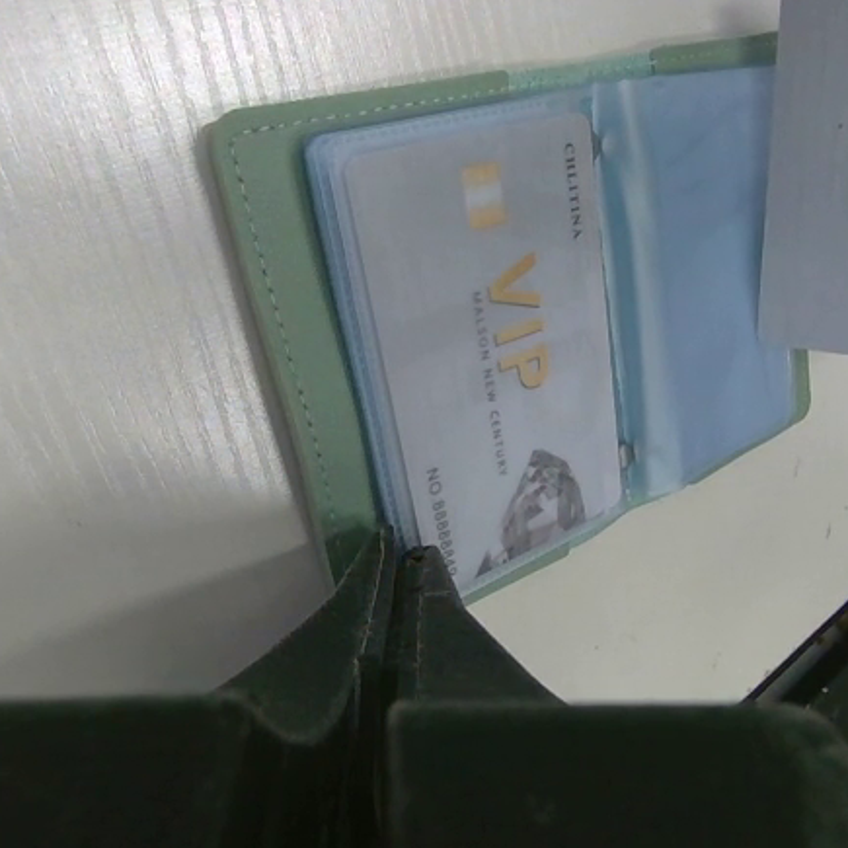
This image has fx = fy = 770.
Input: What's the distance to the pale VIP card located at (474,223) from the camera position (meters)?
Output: About 0.138 m.
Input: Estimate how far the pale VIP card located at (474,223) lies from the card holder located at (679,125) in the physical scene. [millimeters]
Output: My estimate is 62 mm.
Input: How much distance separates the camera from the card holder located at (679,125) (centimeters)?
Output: That's 16.6 cm.
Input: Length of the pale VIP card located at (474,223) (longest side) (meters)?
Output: Looks like 0.085 m.
